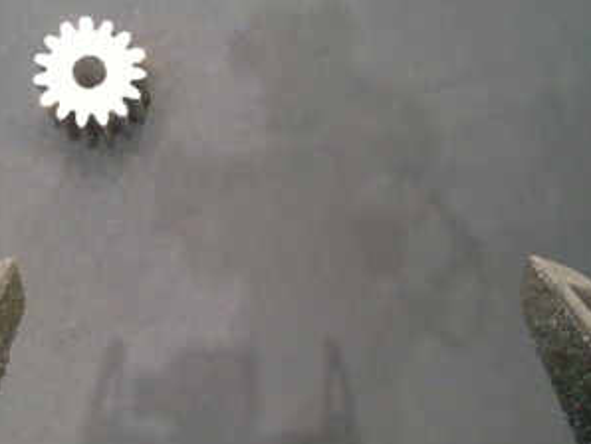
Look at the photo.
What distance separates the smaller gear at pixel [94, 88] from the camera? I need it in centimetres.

28.6 centimetres.

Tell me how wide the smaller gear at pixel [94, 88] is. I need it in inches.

My estimate is 1.8 inches.

